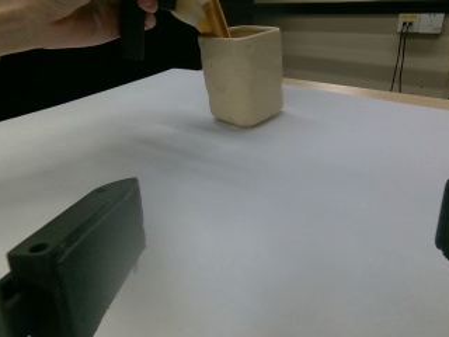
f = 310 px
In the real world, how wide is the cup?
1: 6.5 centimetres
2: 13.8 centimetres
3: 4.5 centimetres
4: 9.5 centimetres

4

